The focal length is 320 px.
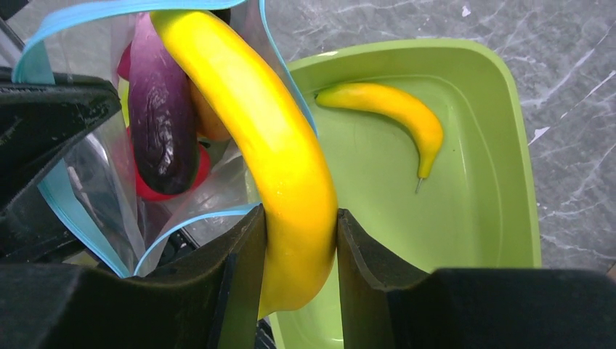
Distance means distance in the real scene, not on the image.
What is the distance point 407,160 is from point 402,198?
47 mm

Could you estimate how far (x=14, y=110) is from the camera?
0.387 feet

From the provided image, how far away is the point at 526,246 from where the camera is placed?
32.8 centimetres

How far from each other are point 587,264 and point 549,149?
0.528 feet

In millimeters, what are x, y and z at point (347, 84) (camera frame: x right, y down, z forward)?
(38, -98, 352)

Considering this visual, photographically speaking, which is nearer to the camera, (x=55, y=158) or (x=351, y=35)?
(x=55, y=158)

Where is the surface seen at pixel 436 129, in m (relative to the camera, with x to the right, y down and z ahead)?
(0.138, -0.050, 0.355)

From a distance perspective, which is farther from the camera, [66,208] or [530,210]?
[530,210]

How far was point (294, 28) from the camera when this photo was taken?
0.374 m

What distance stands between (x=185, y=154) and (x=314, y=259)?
135mm

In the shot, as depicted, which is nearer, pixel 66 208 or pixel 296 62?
pixel 66 208

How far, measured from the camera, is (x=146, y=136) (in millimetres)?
212

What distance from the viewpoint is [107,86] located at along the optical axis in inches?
5.82

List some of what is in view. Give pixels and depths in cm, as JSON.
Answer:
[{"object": "yellow banana", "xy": [254, 109], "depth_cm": 12.8}]

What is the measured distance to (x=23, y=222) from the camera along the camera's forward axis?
230 millimetres

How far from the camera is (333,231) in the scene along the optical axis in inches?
5.40

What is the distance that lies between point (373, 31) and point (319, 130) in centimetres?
13.5

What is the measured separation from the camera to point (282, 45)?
1.227 ft
